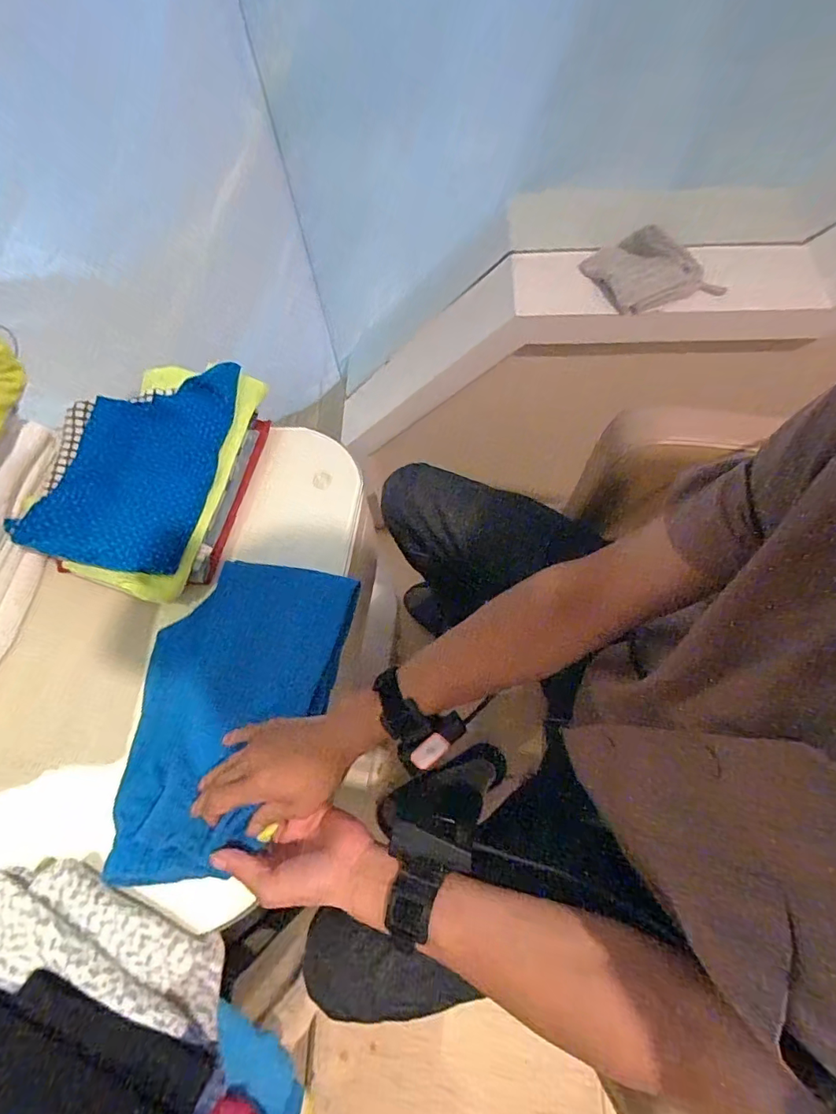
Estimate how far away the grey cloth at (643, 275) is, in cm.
63.5
